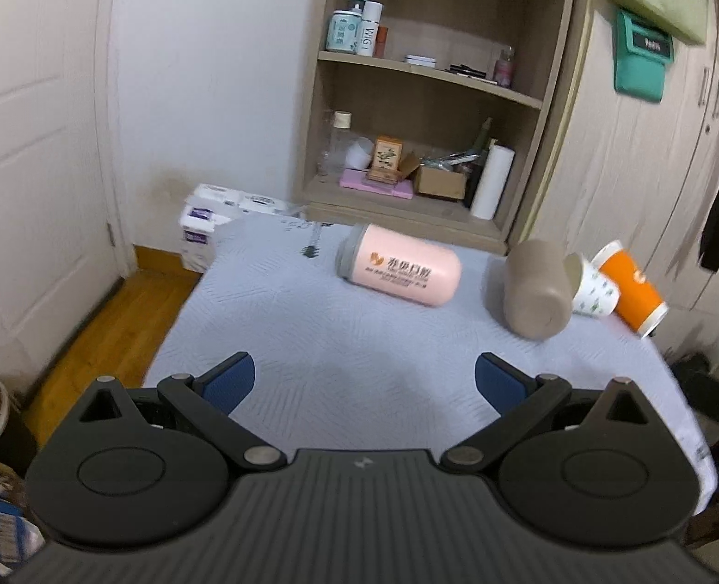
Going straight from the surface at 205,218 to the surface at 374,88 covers 0.571 m.
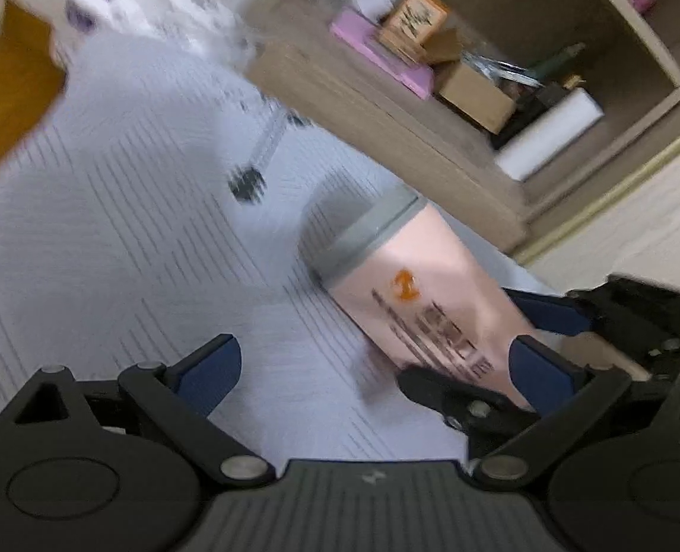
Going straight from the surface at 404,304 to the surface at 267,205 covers 0.084 m.
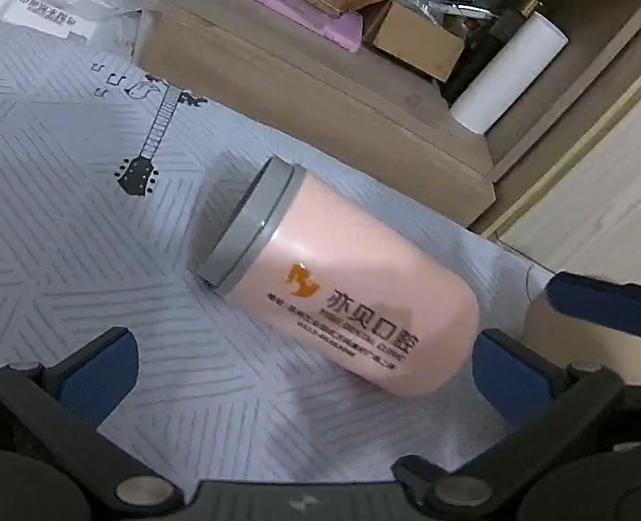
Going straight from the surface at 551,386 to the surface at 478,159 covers 0.583 m.
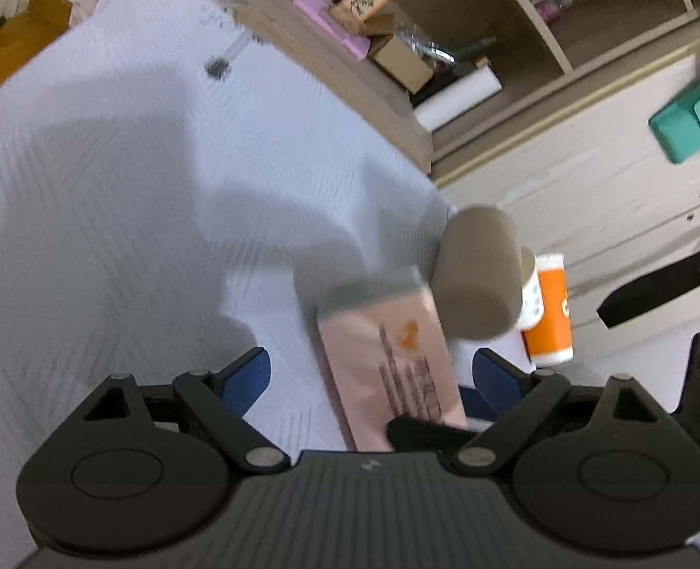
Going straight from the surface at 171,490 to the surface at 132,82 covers 0.196 m.
